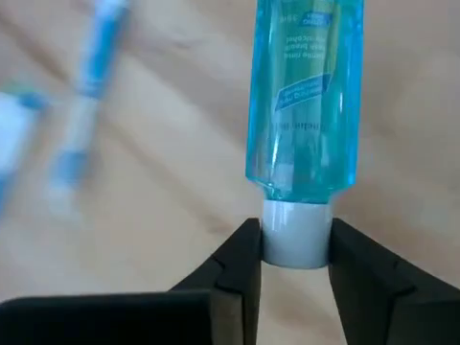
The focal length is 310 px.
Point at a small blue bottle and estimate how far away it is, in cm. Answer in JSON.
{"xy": [309, 30], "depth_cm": 9.1}
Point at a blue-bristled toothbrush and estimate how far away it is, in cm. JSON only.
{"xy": [75, 153], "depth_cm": 20.6}
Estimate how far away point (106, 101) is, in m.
0.198
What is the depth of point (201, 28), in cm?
17.7
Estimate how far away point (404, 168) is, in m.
0.143
